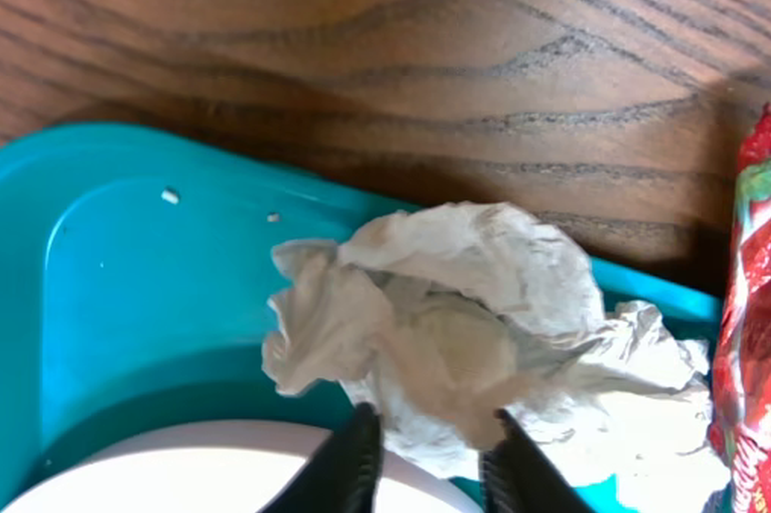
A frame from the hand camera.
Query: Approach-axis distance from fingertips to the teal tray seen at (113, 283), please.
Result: ~43 millimetres.
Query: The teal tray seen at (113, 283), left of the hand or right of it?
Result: Left.
